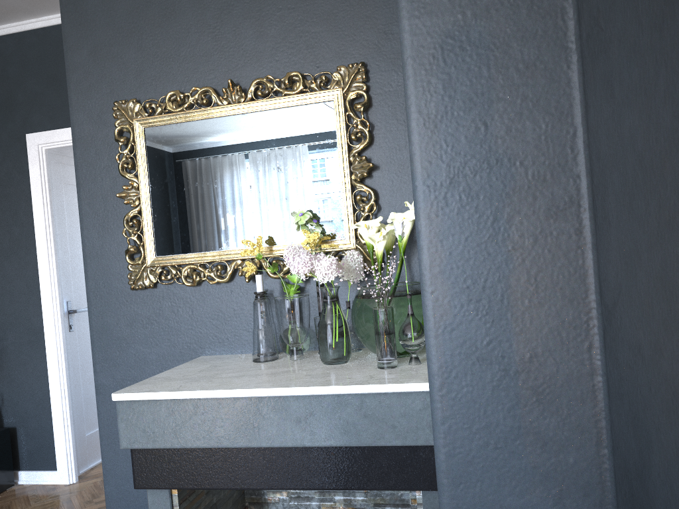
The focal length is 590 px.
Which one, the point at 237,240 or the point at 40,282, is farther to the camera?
the point at 40,282

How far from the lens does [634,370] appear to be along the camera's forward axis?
2.65 ft

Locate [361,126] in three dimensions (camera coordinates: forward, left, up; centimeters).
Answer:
(215, -8, 50)

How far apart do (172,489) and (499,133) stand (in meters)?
1.40

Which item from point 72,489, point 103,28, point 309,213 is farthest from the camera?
point 72,489

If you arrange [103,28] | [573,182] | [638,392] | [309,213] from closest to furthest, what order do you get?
[638,392] < [573,182] < [309,213] < [103,28]

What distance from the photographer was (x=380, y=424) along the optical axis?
1597 millimetres

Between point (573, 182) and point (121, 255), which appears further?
point (121, 255)

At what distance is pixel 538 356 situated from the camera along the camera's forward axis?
1.03 meters

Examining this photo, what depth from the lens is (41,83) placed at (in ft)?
12.4

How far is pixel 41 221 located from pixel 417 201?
134 inches

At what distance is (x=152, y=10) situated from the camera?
2361mm

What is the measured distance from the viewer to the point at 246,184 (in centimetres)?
228

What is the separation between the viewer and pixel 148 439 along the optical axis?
1753 millimetres

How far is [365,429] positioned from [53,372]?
2923 mm

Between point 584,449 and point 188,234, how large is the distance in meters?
1.73

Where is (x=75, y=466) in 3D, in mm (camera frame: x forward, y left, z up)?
(3831, 1722, -1319)

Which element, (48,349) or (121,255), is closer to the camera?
(121,255)

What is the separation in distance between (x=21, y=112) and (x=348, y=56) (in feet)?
8.76

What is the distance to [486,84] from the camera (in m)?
1.03

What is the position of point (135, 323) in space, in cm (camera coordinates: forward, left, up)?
(242, 84, -25)

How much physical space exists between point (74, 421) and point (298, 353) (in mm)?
2594

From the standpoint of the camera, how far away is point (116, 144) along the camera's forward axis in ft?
7.93
